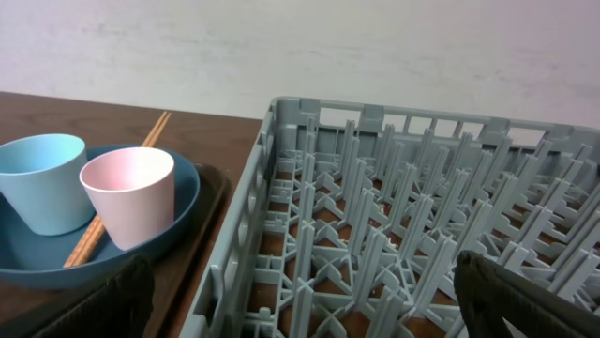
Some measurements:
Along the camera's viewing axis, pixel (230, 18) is 53.2 cm out.
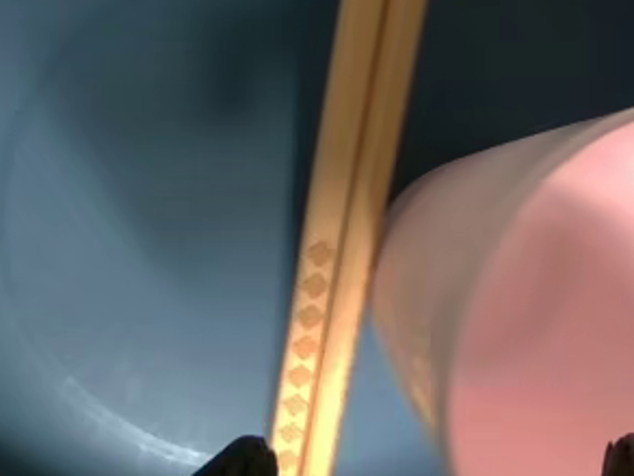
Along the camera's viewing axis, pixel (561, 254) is 15.2 cm out.
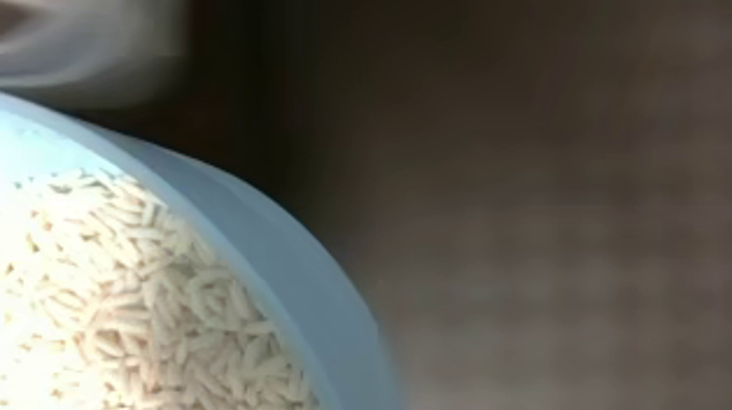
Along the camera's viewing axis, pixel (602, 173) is 22.3 cm out.
